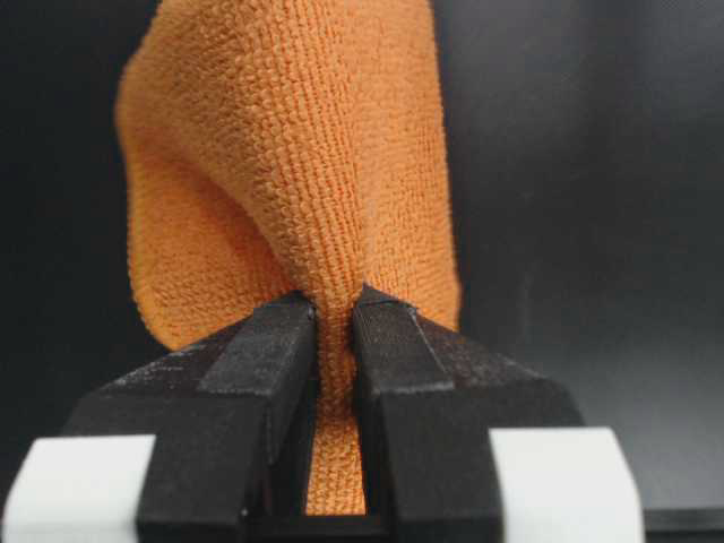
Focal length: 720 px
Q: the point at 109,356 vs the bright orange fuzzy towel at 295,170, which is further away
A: point at 109,356
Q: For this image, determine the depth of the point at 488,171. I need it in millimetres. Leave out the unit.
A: 233
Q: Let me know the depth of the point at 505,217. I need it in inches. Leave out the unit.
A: 9
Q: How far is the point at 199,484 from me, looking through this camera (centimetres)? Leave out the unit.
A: 8
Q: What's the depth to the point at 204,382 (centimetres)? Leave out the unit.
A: 10
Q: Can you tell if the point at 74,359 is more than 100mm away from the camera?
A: Yes
